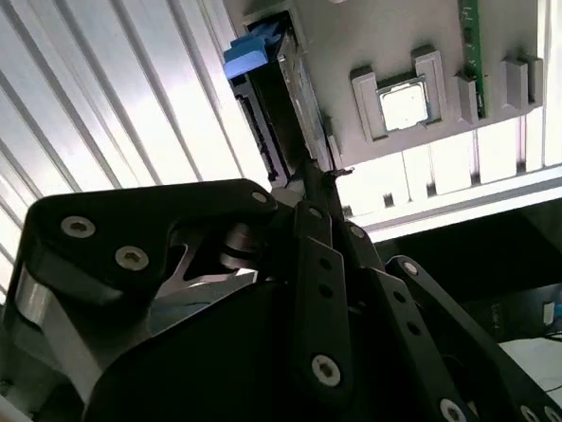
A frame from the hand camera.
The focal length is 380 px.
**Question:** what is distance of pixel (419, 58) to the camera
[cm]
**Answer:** 26.8 centimeters.

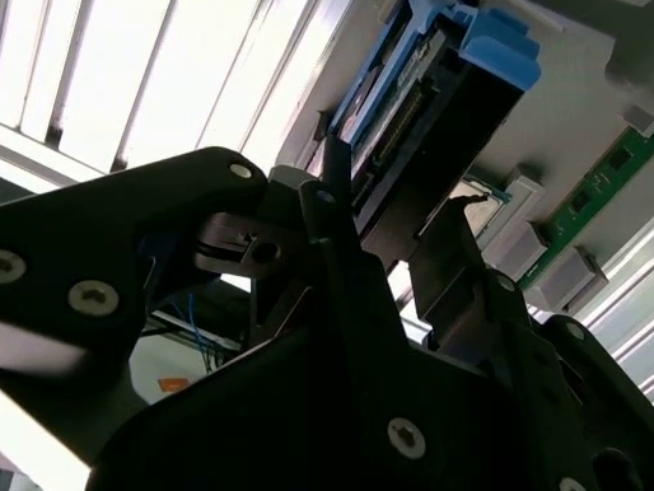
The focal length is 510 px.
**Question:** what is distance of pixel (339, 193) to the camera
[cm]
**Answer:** 11.9 centimeters.

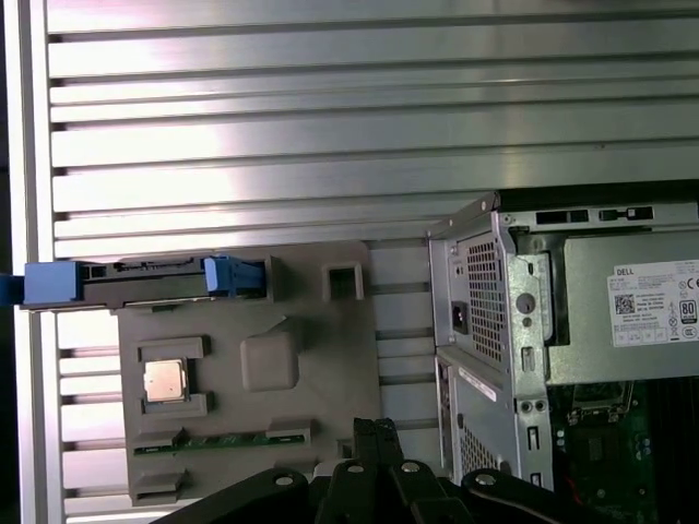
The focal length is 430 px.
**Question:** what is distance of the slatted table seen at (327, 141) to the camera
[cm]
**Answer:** 38.0 centimeters.

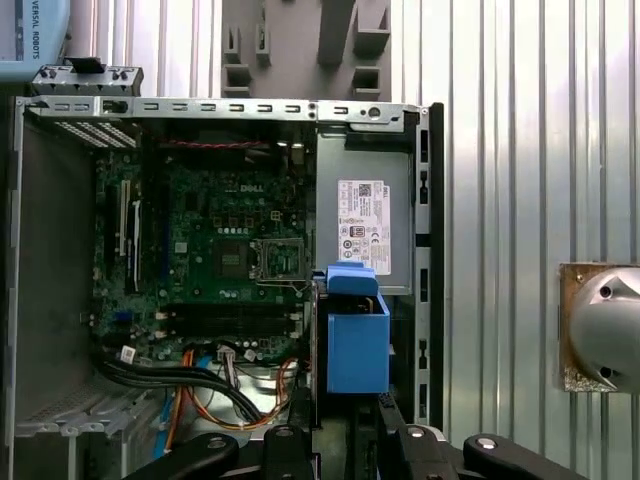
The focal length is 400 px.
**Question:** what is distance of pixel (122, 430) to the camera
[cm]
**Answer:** 32.3 centimeters.

